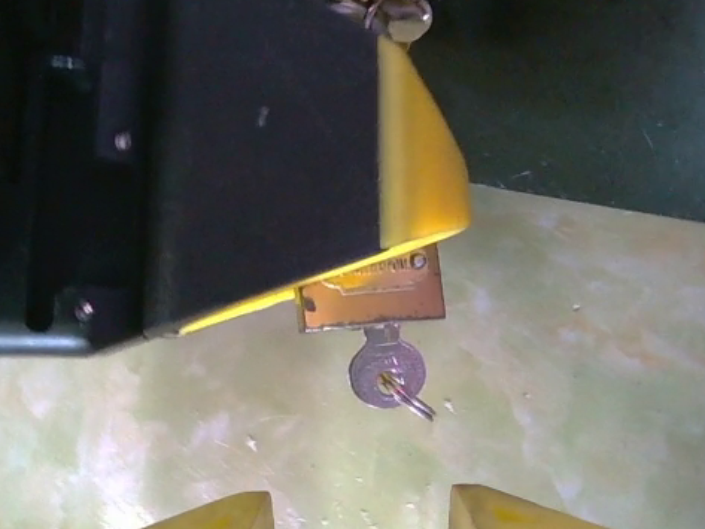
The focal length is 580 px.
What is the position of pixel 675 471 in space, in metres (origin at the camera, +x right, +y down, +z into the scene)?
(0.101, 0.064, 0.177)

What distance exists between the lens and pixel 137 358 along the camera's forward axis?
0.237m

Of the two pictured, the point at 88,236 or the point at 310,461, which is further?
the point at 310,461

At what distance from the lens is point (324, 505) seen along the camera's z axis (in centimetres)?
19.8

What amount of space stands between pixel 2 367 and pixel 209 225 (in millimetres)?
225

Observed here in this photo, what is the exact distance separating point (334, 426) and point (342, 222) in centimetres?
13.7

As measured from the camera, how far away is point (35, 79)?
7.9 cm

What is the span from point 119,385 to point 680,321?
0.212 m

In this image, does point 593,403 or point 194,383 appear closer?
point 593,403

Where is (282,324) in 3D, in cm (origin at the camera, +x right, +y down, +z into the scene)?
(-2.8, 2.4, 22.8)

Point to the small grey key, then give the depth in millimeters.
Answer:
(386, 374), 118 millimeters

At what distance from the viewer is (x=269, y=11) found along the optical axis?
0.088 meters

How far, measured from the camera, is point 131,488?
0.713ft

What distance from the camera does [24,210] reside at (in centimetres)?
7.7

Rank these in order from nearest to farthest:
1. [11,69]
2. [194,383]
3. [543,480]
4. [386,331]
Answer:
[11,69], [386,331], [543,480], [194,383]

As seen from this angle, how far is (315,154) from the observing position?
3.45 inches

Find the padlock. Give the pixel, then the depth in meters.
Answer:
(370, 288), 0.115 meters

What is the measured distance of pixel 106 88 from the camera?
0.082 meters

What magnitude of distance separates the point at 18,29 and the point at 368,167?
5.0 centimetres
